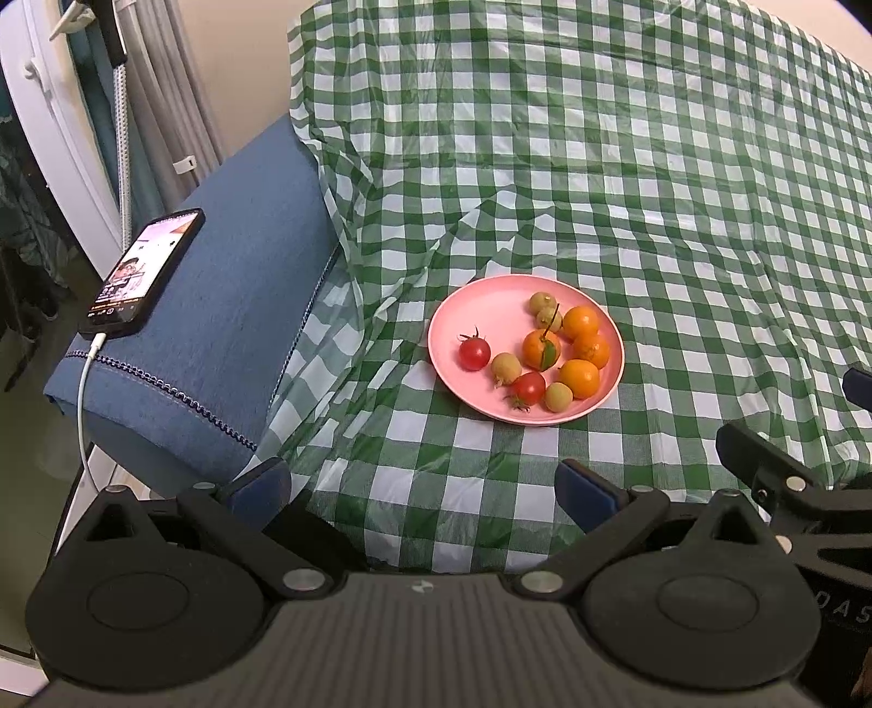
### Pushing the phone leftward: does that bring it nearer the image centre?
no

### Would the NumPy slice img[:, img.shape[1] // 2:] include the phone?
no

